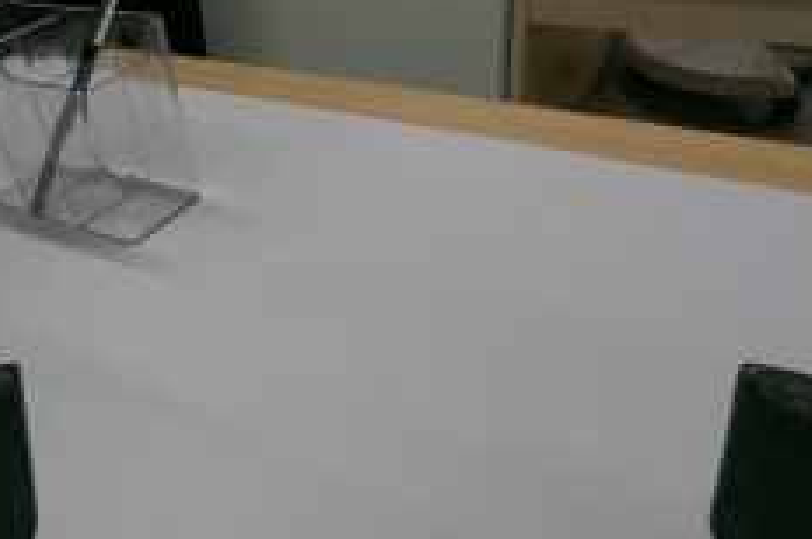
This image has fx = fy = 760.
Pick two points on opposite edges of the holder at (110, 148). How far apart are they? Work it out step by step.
True size ~ 12.9 cm
Edge pixels: (37, 5), (85, 227)
Apparent size = sqrt((85 - 37)**2 + (227 - 5)**2) = 227 px
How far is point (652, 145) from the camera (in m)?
0.46
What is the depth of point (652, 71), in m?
1.77
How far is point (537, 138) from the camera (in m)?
0.48
